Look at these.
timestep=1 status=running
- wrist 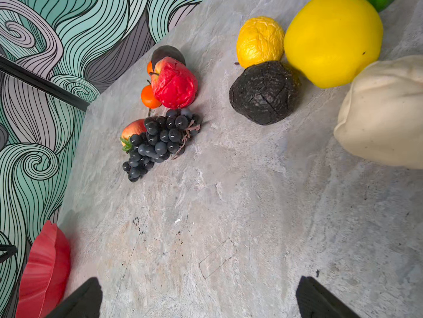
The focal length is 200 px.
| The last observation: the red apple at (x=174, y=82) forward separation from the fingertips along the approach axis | 26.6 centimeters |
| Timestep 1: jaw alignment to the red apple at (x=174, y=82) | 3.2 centimeters to the left / 6.8 centimeters up |
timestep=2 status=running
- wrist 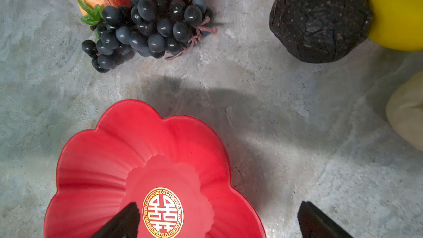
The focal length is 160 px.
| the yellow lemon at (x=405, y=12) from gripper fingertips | 18.2 centimeters |
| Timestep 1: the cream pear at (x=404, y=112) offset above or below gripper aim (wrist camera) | 6.7 centimeters up |
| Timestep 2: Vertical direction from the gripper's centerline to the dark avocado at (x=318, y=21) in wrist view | Up |
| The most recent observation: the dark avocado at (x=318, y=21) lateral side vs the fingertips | Right |
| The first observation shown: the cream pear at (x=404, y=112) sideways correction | 11.3 centimeters to the right |
